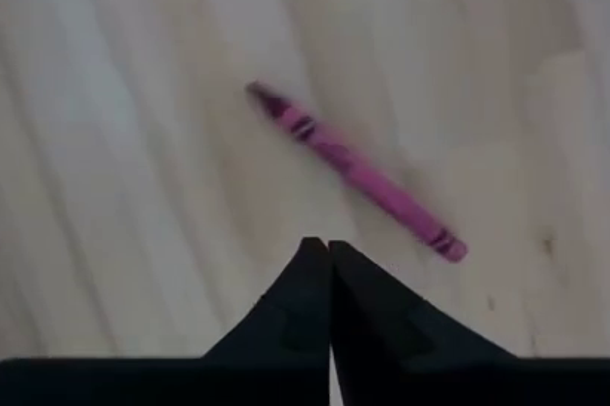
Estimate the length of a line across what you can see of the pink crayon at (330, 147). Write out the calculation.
Actual size ≈ 9.7 cm
Opposite edges: (252, 83), (464, 258)
Size in pixels = sqrt((464 - 252)^2 + (258 - 83)^2) = 275 px
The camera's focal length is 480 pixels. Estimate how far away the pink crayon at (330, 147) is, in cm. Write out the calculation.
Depth = focal length * actual size / size in pixels = 480 * 9.7 / 275 = 16.9 cm
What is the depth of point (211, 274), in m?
0.171
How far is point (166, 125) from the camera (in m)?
0.162
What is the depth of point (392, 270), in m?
0.174
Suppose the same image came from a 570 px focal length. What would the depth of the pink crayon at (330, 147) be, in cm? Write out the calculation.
Depth = focal length * actual size / size in pixels = 570 * 9.7 / 275 = 20.1 cm
